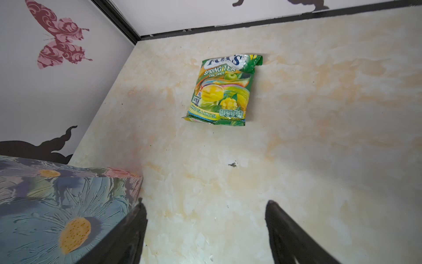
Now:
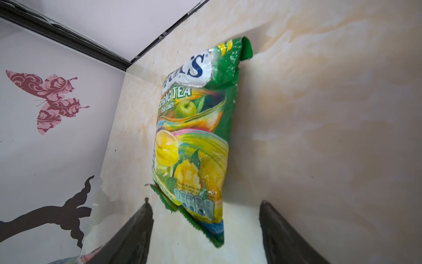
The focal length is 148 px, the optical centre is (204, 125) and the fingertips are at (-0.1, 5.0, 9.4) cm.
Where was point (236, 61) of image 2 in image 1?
[255, 64]
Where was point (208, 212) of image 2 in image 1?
[239, 115]
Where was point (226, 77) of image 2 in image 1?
[249, 69]
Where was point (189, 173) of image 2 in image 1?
[230, 102]
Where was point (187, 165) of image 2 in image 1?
[229, 99]
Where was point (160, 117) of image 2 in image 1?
[207, 79]
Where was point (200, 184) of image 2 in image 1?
[237, 105]
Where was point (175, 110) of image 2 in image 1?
[225, 75]
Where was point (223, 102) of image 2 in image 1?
[249, 78]
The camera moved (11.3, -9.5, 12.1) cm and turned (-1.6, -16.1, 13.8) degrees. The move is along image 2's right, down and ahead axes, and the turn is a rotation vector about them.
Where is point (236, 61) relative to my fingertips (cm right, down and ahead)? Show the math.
In image 1: (255, 64)
Lens distortion: small
Corrected for the turn = (255, 64) rotated by (1.6, 16.1, -13.8) degrees = (288, 33)
Disparity in x = 288 - 236 = 52 px
Pixels from centre = 288 - 204 = 84 px
Depth = (focal length * move right - pixels from centre * move ahead) / disparity = (148 * 11.3 - 84 * 12.1) / 52 = (1672.4 - 1016.4) / 52 = 656 / 52 = 12.6 cm
Right of the camera ~ 2.7 cm
Down from the camera ~ -5.0 cm
Offset = (right, down, depth) - fingertips = (2.7, -5.0, 12.6) - (-0.1, 5.0, 9.4) = (2.8, -10.0, 3.2) cm
Between the fingers? no
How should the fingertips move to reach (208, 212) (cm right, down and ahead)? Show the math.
In image 1: (239, 115)
Lens distortion: small
Corrected for the turn = (239, 115) rotated by (1.6, 16.1, -13.8) degrees = (283, 95)
Disparity in y = 95 - 212 = -117 px
Pixels from centre = 95 - 125 = -30 px
Depth = (focal length * move down - pixels from centre * move ahead) / disparity = (148 * (-9.5) - (-30) * 12.1) / (-117) = (-1406 - (-363)) / (-117) = -1043 / (-117) = 8.9 cm
Right of the camera ~ 0.3 cm
Down from the camera ~ 5.0 cm
Offset = (right, down, depth) - fingertips = (0.3, 5.0, 8.9) - (-0.1, 5.0, 9.4) = (0.4, 0.0, -0.5) cm
Between the fingers? yes
